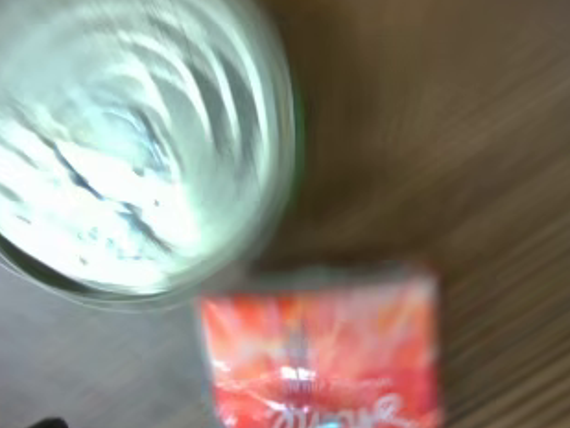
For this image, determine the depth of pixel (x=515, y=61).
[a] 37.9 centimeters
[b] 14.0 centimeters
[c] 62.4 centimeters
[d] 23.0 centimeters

b

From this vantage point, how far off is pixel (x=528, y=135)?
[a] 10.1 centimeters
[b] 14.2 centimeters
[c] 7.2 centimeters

b

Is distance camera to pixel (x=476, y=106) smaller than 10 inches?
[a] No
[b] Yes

b

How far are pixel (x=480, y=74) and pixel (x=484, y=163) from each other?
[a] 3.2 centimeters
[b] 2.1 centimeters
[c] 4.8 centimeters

b

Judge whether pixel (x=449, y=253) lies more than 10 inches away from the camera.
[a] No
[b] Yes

a

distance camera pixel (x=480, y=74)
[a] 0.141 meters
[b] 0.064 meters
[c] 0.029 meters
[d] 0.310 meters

a

